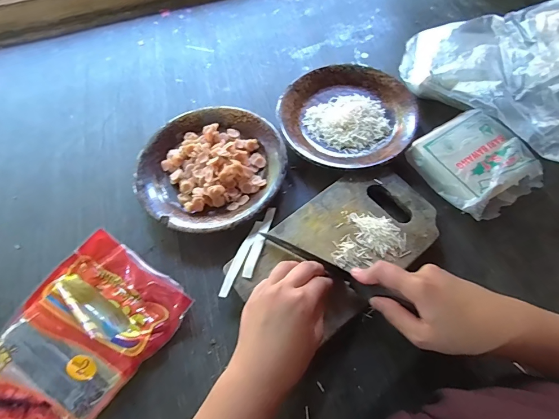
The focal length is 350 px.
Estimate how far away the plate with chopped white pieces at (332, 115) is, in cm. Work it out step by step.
Edges: (276, 114), (418, 114)
Physical size ≈ 19.9 cm
Size in pixels = 418 - 276 = 142 px
Distance from the camera = focal length * physical size / size in pixels = 350 * 19.9 / 142 = 49.0 cm
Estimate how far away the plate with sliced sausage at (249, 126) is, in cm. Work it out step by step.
Edges: (135, 169), (286, 169)
Physical size ≈ 19.4 cm
Size in pixels = 286 - 135 = 151 px
Distance from the camera = focal length * physical size / size in pixels = 350 * 19.4 / 151 = 45.0 cm
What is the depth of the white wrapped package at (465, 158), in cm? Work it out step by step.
Edges: (442, 125), (513, 203)
Physical size ≈ 13.2 cm
Size in pixels = sqrt((513 - 442)^2 + (203 - 125)^2) = 105 px
Distance from the camera = focal length * physical size / size in pixels = 350 * 13.2 / 105 = 44.0 cm
